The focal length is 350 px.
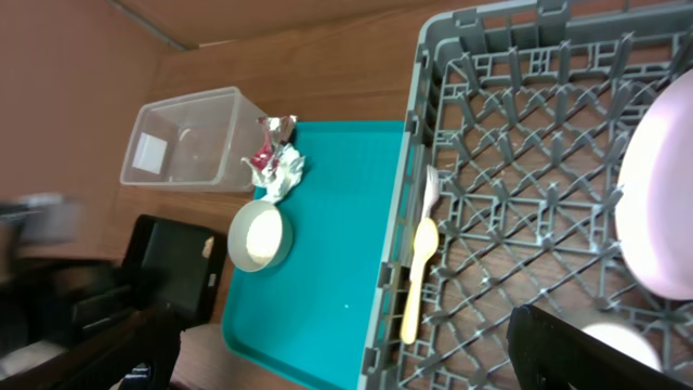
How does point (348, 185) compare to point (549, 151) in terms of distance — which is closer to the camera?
point (549, 151)

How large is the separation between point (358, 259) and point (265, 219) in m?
0.192

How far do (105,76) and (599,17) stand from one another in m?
1.026

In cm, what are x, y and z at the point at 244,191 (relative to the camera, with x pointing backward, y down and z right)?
(-67.7, -0.4, -19.0)

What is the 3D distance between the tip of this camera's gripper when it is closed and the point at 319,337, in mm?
468

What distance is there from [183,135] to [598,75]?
2.644 ft

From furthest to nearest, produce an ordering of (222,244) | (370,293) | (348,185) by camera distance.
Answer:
(222,244) → (348,185) → (370,293)

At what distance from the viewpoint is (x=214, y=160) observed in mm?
755

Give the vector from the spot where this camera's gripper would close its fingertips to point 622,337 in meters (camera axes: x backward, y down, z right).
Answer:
(-0.177, 0.078, 0.219)

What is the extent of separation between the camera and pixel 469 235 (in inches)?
17.51

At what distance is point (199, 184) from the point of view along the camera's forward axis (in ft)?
2.008

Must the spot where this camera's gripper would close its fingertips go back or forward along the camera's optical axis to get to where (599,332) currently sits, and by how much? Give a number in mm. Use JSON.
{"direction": "forward", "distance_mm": 185}

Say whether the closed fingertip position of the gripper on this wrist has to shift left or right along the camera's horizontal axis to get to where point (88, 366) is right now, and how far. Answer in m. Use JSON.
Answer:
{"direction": "left", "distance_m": 0.046}

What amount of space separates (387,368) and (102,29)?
1010mm

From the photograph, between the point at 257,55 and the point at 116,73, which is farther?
the point at 116,73

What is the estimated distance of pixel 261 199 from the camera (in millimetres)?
605

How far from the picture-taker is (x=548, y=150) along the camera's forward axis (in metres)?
0.426

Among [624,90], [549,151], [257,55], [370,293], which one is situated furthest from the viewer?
[257,55]

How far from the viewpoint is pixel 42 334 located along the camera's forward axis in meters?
0.278

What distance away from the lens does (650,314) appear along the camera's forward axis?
342mm

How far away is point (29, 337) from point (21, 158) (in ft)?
2.293

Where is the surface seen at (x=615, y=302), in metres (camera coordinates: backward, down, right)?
(-0.359, 0.113, 0.282)

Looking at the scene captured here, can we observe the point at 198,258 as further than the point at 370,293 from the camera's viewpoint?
Yes

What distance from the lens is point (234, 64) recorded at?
32.16 inches

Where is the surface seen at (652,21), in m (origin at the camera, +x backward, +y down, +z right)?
(-0.378, -0.187, 0.336)

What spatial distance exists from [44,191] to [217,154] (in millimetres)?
425

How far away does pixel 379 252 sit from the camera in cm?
51.5
